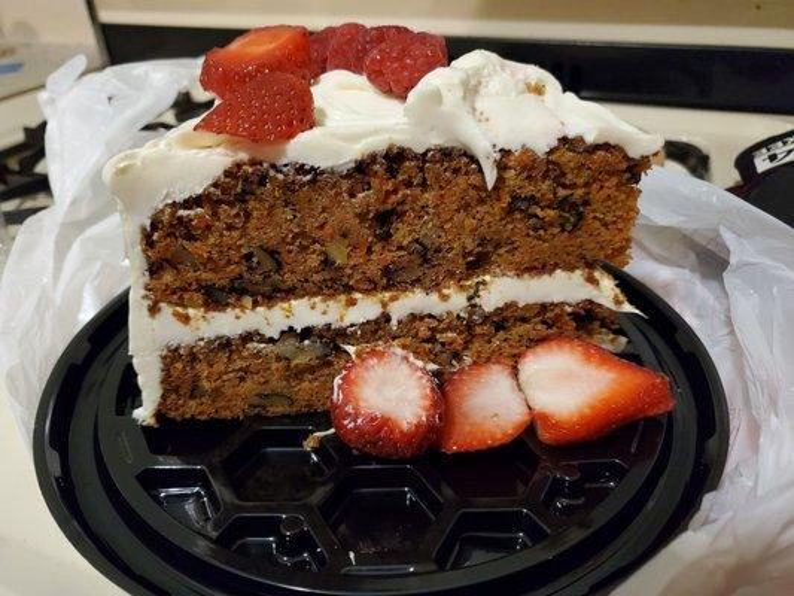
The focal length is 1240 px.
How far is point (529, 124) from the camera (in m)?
0.292
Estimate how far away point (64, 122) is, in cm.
38.6
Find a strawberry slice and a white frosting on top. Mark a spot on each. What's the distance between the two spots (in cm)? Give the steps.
Strawberry slice: pixel (587, 391), depth: about 30.4 cm
White frosting on top: pixel (382, 122), depth: about 28.8 cm
Gap across the image: about 8.1 cm
Depth gap = 30.4 - 28.8 = 1.6 cm
Distance = sqrt(gap across the image^2 + depth gap^2) = sqrt(8.1^2 + 1.6^2) = 8.3 cm
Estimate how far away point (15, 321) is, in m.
0.338
